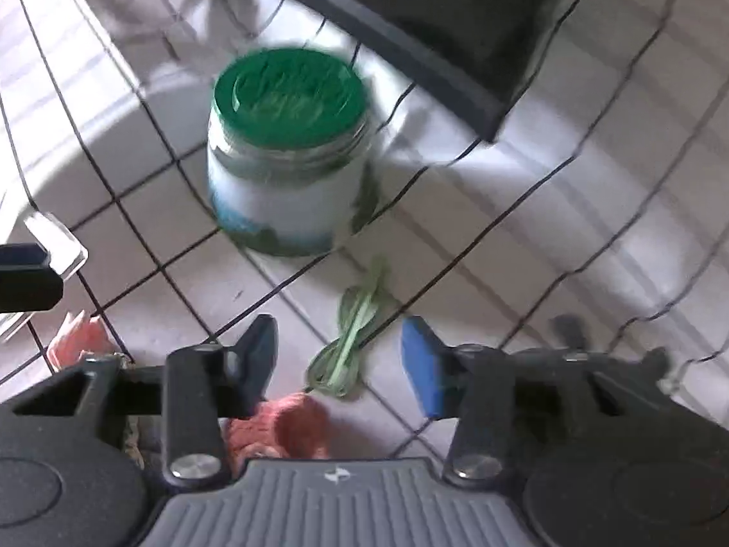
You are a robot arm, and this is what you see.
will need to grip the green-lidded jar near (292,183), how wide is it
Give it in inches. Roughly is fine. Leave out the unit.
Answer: 3
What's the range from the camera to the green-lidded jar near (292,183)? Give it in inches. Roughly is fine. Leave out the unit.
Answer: 7
